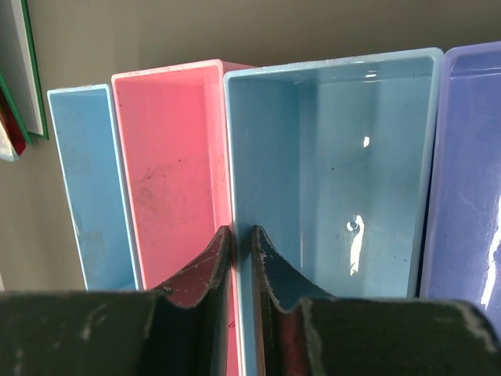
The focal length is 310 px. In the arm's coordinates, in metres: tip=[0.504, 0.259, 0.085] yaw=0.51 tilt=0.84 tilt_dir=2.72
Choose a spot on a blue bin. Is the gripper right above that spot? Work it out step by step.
Blue bin: at (337, 157)
Spot straight below the gripper: (291, 206)
Error right in the picture ≈ 0.028 m
Error up in the picture ≈ 0.034 m
Picture right, in the arm's axes = (cos(yaw), sin(yaw)) = (cos(0.51), sin(0.51)) = (0.873, 0.488)
Picture up, in the arm's axes = (-sin(yaw), cos(yaw)) = (-0.488, 0.873)
Move = error right × picture right + error up × picture up = 0.028 × (0.873, 0.488) + 0.034 × (-0.488, 0.873) = (0.008, 0.043) m
Target = tip + move = (0.504, 0.259) + (0.008, 0.043) = (0.512, 0.302) m
Distance to move = √(0.008² + 0.043²) = 0.044 m
Lined up (within 0.02 m)? 0.044 ≥ 0.02, so no
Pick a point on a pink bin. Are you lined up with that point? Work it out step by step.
Pink bin: at (168, 157)
Spot straight below the gripper: (291, 206)
Error right in the picture ≈ -0.064 m
Error up in the picture ≈ 0.030 m
Picture right, in the arm's axes = (cos(yaw), sin(yaw)) = (cos(0.51), sin(0.51)) = (0.873, 0.488)
Picture up, in the arm's axes = (-sin(yaw), cos(yaw)) = (-0.488, 0.873)
Move = error right × picture right + error up × picture up = -0.064 × (0.873, 0.488) + 0.030 × (-0.488, 0.873) = (-0.071, -0.005) m
Target = tip + move = (0.504, 0.259) + (-0.071, -0.005) = (0.433, 0.254) m
Distance to move = √((-0.071)² + (-0.005)²) = 0.071 m
Lined up (within 0.02 m)? 0.071 ≥ 0.02, so no
